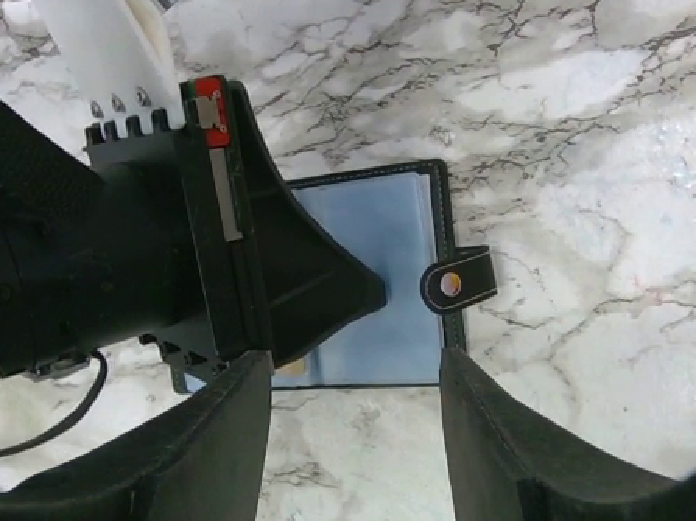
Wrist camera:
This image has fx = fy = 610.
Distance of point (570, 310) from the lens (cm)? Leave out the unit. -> 26.1
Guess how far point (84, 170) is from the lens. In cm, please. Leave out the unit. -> 17.3
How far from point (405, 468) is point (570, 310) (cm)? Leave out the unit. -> 11.1
